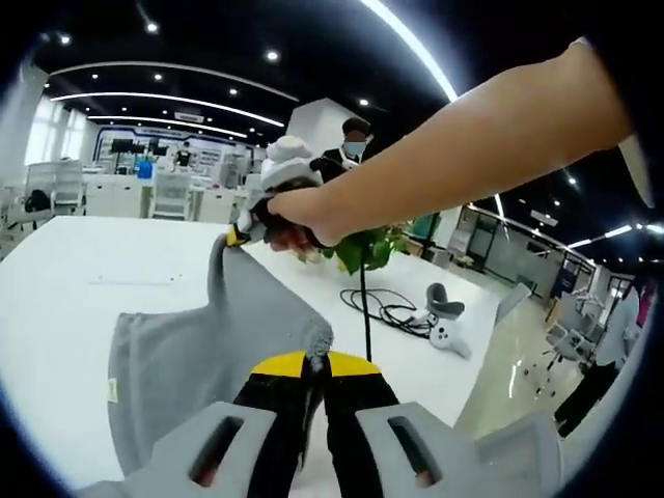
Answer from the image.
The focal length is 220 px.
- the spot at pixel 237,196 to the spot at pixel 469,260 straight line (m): 6.04
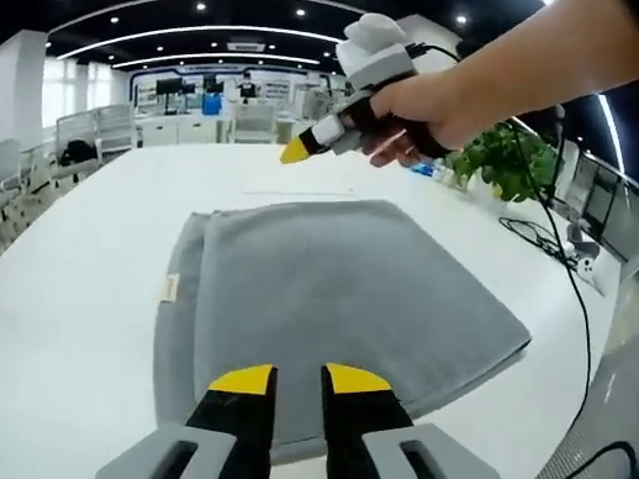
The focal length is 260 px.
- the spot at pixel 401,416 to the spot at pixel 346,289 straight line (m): 0.21
